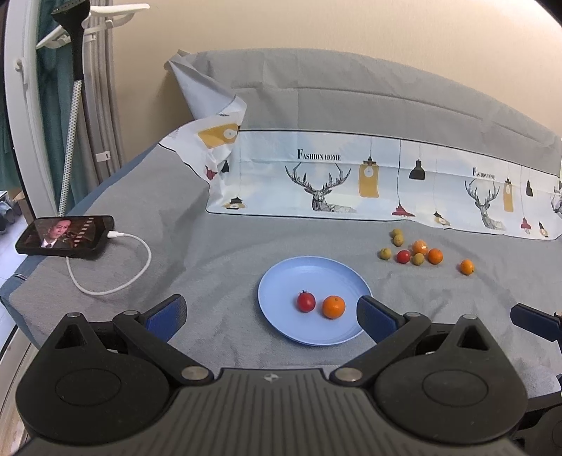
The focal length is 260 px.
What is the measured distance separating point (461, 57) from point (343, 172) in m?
0.691

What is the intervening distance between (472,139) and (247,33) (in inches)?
32.38

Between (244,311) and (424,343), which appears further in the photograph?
(244,311)

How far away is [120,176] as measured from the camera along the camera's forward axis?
0.433m

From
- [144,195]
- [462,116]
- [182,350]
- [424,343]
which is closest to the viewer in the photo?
[424,343]

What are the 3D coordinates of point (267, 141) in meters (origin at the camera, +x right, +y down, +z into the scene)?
(-0.019, -0.262, 0.699)

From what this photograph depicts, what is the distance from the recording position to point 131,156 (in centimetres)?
93.9

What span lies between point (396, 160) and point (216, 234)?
55.2 cm

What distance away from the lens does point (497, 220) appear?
2.221 feet

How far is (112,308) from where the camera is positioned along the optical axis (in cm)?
25.0

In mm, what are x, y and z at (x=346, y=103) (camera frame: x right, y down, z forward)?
(204, -366, 645)

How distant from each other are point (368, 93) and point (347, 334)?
0.629 m

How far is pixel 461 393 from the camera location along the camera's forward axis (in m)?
0.043

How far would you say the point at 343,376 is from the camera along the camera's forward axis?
58 millimetres

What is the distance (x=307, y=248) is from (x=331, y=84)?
1.517ft

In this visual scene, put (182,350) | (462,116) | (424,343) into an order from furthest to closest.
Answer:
(462,116)
(182,350)
(424,343)

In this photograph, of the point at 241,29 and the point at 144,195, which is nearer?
the point at 144,195

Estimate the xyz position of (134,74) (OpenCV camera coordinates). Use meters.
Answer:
(-0.527, -0.607, 0.750)

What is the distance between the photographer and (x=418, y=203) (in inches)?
28.20

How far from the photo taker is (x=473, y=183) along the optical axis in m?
0.686

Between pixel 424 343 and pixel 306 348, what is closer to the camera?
pixel 424 343

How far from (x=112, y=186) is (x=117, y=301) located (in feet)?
0.722

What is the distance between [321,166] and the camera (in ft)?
2.377
